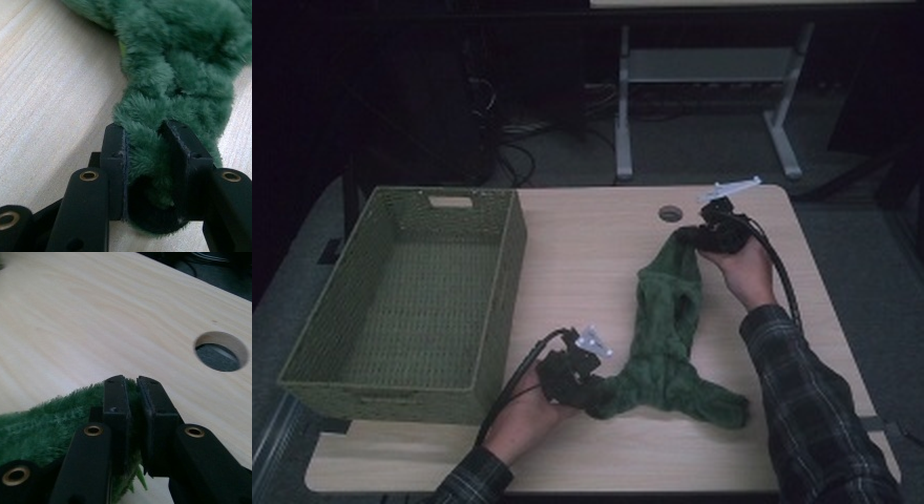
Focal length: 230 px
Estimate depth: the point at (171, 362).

About 21.5 cm from the camera.

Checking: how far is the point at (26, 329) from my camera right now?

That's 23.6 cm.

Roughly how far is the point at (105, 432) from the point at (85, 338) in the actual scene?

Estimated: 17.5 cm.

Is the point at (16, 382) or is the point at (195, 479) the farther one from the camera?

I think the point at (16, 382).

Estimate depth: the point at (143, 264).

Looks like 30.1 cm.

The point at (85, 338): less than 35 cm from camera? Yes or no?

Yes

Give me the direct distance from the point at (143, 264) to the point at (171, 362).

16.1 cm

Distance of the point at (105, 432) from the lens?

About 6.8 cm.

